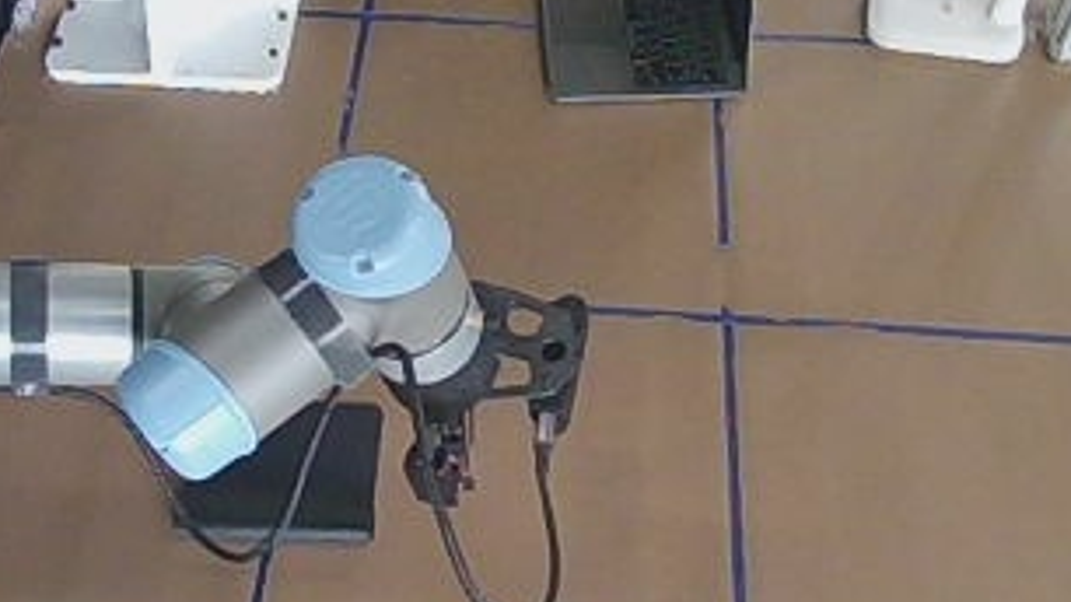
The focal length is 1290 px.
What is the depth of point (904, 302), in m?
1.253
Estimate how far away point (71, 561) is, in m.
1.093
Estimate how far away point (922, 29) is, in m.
1.449
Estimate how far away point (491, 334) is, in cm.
78.2
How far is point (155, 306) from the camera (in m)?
0.772
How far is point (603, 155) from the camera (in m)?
1.358
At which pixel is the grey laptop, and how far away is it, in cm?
(666, 5), 149.5 cm
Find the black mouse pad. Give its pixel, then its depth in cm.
(337, 491), 112.7 cm
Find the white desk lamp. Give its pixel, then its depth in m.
(908, 15), 1.454 m
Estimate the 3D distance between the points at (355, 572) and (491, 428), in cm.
18.1
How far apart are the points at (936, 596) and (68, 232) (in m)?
0.888
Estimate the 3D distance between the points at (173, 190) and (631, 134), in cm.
48.6
